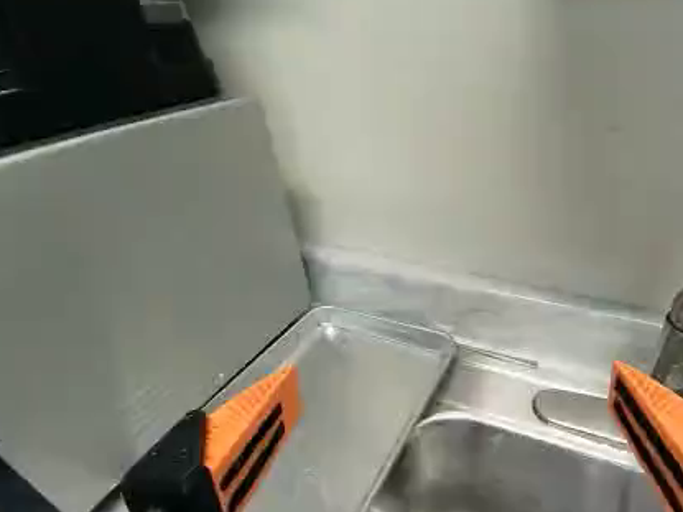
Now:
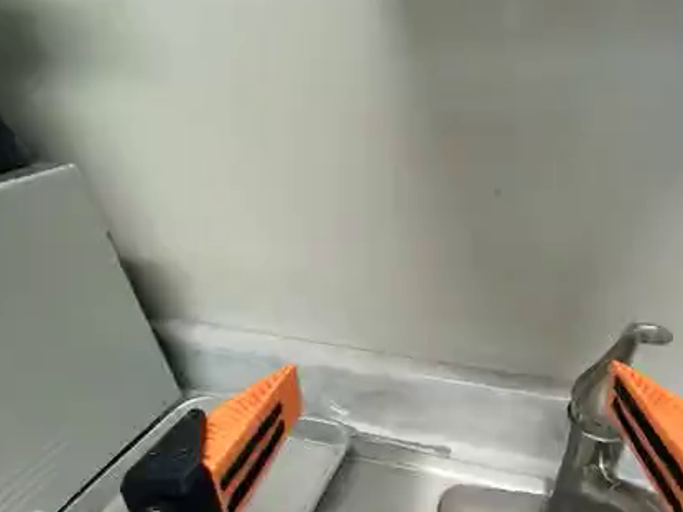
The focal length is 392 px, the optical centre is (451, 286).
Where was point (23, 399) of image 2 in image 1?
[221, 281]
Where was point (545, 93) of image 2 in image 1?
[676, 37]
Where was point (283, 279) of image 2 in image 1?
[407, 205]
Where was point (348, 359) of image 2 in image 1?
[455, 280]
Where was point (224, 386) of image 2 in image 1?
[344, 298]
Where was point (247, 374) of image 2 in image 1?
[366, 289]
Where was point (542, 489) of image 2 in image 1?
hidden
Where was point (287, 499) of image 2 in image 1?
[407, 385]
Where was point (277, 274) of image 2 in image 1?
[402, 201]
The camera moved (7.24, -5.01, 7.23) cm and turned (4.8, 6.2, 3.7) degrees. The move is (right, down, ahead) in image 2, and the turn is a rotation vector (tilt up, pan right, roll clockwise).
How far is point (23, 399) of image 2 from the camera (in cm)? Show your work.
In image 1: (221, 281)
Lens distortion: too large to triangulate
Estimated depth: about 33.0 cm
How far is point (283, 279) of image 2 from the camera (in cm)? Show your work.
In image 1: (407, 205)
Lens distortion: small
Without the rotation = (407, 205) rotated by (-4.8, -6.2, -3.7) degrees = (360, 242)
Parallax in x = 360 - 283 = 77 px
Pixels from centre = 360 - 451 = -91 px
Depth = (focal length * move right - pixels from centre * move ahead) / parallax = (392 * 7.24 - (-91) * 7.23) / 77 = (2838.08 - (-657.93)) / 77 = 3496.01 / 77 = 45.4 cm
